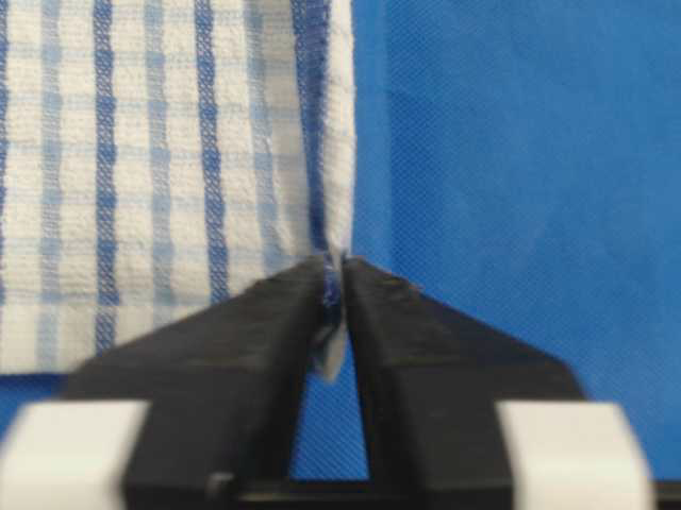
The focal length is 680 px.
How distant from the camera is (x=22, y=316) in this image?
0.534ft

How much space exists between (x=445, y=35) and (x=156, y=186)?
0.324 ft

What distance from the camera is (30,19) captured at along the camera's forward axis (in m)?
0.179

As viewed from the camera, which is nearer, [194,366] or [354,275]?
[194,366]

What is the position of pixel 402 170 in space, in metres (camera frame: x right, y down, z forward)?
(0.021, -0.023, 0.196)

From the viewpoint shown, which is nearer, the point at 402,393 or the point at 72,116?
the point at 402,393

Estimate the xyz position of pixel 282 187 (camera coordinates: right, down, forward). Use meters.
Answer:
(-0.012, -0.016, 0.176)

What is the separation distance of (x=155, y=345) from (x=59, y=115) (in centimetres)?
10.0

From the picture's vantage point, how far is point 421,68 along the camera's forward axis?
7.95 inches

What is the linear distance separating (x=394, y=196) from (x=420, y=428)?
0.398ft

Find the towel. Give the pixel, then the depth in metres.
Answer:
(161,159), 0.174 metres

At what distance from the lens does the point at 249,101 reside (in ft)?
0.590

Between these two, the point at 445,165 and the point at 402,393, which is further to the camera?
the point at 445,165

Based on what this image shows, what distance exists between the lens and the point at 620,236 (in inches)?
8.26

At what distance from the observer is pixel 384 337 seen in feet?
0.343

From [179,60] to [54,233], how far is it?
2.22 inches

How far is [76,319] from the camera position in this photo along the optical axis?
0.165 m

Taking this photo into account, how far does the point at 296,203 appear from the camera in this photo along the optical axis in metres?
0.175
